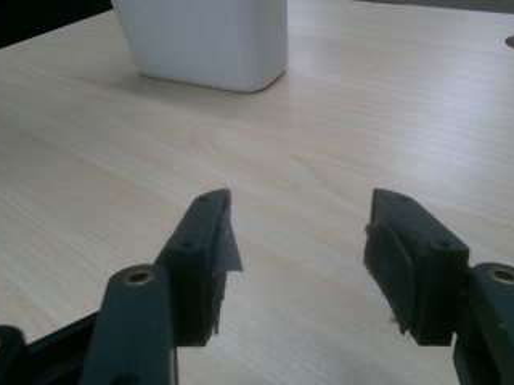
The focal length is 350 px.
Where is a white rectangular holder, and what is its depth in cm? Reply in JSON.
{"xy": [206, 40], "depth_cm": 26.3}
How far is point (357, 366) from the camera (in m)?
0.13
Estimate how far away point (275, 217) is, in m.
0.18
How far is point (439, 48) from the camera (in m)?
0.31
